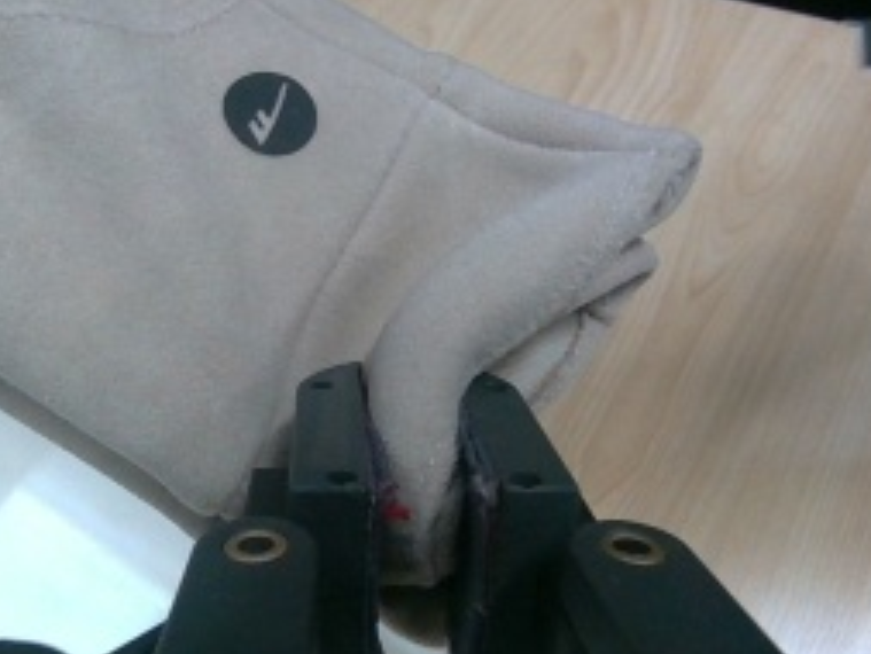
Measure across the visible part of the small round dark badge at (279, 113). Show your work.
Real size ≈ 1.8 cm
Opposite edges: (225, 113), (315, 113)
Size in the image = 315 - 225 = 90 px
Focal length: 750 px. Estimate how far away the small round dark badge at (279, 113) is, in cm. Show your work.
Distance from the camera = focal length × real size / size in the image = 750 × 1.8 / 90 = 15.0 cm
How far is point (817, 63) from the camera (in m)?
0.43
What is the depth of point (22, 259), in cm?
12.0
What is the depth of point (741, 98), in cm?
42.3
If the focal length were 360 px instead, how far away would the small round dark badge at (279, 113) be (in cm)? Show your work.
Distance from the camera = focal length × real size / size in the image = 360 × 1.8 / 90 = 7.2 cm
